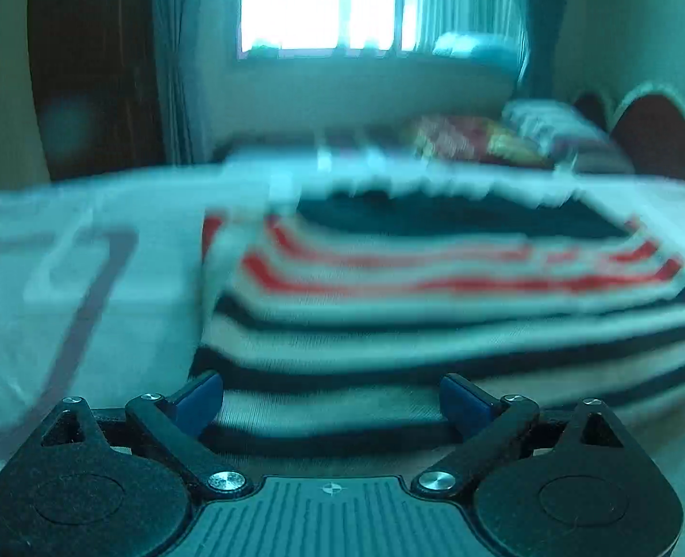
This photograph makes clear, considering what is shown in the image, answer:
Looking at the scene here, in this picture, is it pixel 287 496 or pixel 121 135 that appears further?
pixel 121 135

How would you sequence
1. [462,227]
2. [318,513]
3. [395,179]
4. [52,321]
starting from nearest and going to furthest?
[318,513] < [52,321] < [462,227] < [395,179]

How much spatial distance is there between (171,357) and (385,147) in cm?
143.5

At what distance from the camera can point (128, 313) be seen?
216mm

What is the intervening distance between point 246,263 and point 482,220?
0.20 meters

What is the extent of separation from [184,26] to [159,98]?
36.7 cm

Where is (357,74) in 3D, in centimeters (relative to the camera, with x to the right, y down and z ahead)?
(8.1, -100.3, 156.7)

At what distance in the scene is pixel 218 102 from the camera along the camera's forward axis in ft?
4.96

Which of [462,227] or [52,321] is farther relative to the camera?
[462,227]

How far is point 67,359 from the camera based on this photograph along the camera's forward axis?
0.18 meters

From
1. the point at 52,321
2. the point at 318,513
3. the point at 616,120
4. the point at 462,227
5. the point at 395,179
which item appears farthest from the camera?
the point at 616,120

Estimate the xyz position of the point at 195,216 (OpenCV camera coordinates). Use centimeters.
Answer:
(-13.4, -5.8, 30.7)

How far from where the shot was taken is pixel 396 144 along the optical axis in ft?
4.93

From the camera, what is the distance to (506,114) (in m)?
1.55

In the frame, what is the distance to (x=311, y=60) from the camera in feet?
4.92

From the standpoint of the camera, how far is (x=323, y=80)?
1556 millimetres

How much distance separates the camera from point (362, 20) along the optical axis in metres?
1.51

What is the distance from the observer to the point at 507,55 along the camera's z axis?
1.77m

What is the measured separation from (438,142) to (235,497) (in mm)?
1335

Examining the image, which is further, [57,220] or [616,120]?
[616,120]

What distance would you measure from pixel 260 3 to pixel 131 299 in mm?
1817

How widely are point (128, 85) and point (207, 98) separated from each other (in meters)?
0.44

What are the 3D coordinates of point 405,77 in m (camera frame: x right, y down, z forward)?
(0.325, -1.018, 1.601)
